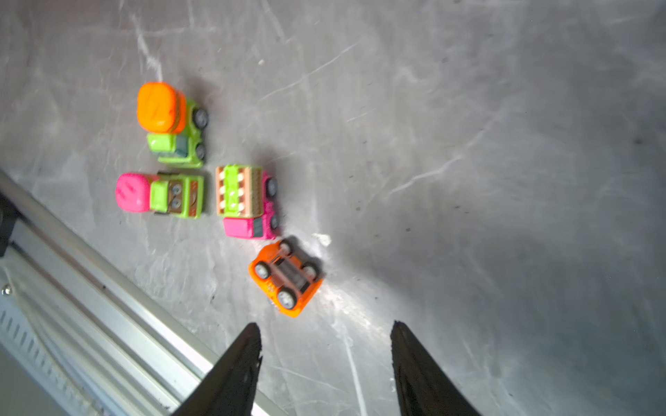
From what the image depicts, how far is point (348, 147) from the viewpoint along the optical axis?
0.159m

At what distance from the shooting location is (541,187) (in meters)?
0.136

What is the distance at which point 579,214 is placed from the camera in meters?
0.133

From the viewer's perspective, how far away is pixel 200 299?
7.38 inches

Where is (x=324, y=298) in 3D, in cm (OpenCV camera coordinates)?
(-0.1, 6.5, 16.6)

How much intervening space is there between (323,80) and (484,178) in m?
0.119

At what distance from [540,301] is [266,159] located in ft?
0.636

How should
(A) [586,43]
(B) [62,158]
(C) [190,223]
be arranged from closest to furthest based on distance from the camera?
1. (A) [586,43]
2. (C) [190,223]
3. (B) [62,158]

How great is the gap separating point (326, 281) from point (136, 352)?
185mm

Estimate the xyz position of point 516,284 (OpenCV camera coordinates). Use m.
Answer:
(0.115, 0.047, 0.140)

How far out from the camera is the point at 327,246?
164 mm

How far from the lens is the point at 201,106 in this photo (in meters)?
0.182

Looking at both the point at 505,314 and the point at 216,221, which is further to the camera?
the point at 216,221

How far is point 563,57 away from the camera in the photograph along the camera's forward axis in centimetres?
13.2

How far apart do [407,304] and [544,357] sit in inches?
3.20

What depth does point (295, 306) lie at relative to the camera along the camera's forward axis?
0.139m

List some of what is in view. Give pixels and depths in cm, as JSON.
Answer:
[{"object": "toy cars", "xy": [239, 202], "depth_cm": 14.0}, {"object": "rail", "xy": [90, 259], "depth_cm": 21.2}]

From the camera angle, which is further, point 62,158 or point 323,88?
point 62,158
